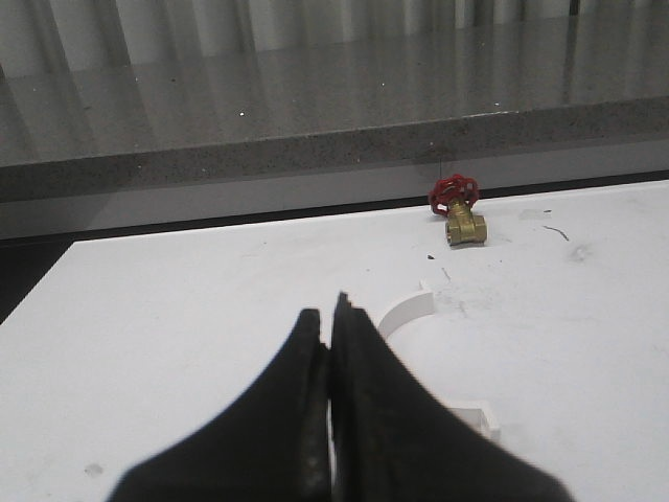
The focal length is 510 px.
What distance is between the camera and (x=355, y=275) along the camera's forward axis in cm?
46.5

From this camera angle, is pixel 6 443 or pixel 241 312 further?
pixel 241 312

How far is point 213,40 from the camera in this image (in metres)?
1.10

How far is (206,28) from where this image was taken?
3.559 feet

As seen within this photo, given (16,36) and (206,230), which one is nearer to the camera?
(206,230)

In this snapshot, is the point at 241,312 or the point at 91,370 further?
the point at 241,312

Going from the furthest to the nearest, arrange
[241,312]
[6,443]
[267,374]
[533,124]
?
[533,124]
[241,312]
[6,443]
[267,374]

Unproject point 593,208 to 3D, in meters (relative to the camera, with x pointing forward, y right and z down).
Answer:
(0.530, 0.264, -0.020)

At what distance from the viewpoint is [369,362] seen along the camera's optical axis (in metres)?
0.09

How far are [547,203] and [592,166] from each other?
0.239ft

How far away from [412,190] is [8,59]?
1.02 meters

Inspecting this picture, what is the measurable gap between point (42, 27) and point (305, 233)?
935 mm

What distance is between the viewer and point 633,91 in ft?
1.78

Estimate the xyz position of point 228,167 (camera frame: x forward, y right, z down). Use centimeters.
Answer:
(55.8, -11.6, -6.5)

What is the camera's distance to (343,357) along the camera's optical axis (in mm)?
104

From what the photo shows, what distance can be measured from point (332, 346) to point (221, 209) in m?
0.48

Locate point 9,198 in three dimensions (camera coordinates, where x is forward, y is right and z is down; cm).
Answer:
(57.5, -36.2, -3.3)

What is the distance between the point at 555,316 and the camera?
38.5cm

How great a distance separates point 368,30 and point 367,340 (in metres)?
1.09

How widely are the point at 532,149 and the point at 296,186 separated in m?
0.26

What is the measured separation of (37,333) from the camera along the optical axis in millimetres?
438

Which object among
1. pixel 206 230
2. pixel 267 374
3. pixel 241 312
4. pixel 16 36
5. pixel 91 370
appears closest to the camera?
pixel 267 374

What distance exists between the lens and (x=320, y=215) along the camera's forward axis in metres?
0.58
